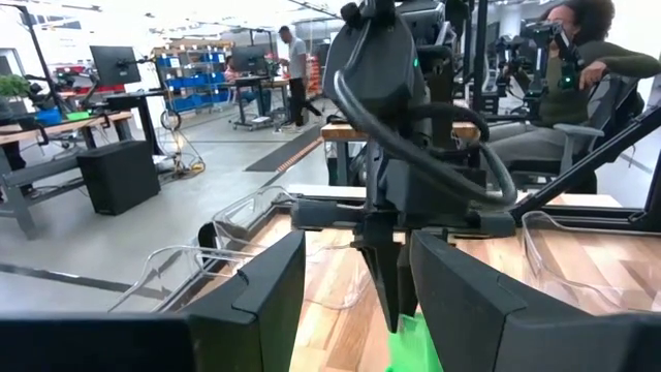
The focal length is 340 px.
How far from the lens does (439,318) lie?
3.32 inches

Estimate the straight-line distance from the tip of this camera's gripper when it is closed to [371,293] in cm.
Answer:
41.2

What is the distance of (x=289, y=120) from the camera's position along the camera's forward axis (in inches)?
206.38

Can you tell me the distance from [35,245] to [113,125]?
129.1 centimetres

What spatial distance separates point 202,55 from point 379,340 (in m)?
5.466

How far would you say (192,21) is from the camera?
15.782 ft

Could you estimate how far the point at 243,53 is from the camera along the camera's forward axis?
4989 millimetres

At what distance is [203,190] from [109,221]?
82.6 cm

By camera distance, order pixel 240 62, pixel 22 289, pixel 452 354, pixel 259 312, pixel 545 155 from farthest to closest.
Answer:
pixel 240 62 → pixel 22 289 → pixel 545 155 → pixel 452 354 → pixel 259 312

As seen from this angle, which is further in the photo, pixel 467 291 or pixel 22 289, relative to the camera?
pixel 22 289

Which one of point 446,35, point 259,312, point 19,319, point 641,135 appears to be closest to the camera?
point 19,319

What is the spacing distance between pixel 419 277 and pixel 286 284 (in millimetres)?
43

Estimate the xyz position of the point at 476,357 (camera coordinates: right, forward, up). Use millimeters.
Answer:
(30, 68, -35)

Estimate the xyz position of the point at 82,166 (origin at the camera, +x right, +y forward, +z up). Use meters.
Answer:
(-2.155, 2.845, 0.186)

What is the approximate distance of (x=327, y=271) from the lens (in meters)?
0.557

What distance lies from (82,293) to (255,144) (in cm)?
307.7

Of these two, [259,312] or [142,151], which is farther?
[142,151]

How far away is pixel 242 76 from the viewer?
5112mm

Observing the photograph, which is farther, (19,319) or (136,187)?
(136,187)

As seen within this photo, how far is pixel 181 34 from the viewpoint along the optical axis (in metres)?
4.758

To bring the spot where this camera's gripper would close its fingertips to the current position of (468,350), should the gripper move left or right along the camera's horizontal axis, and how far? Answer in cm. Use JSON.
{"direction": "right", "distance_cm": 1.9}

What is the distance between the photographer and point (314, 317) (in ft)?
1.508

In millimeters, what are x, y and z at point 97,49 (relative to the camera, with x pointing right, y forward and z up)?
(-2116, 2974, 1254)

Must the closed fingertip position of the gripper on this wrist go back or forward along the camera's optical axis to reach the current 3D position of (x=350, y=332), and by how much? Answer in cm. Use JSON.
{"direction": "forward", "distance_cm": 31.9}

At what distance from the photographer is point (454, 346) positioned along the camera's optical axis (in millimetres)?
77

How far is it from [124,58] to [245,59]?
6.657 feet

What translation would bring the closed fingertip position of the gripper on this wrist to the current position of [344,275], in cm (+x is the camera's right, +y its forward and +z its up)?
(0.9, 43.1, -12.1)
